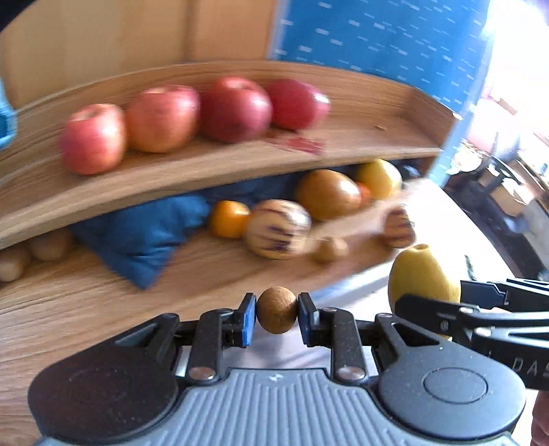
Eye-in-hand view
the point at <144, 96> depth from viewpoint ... 0.171 m.
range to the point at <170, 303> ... 0.193 m.
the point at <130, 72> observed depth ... 0.182 m.
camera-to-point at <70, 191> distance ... 0.162 m.
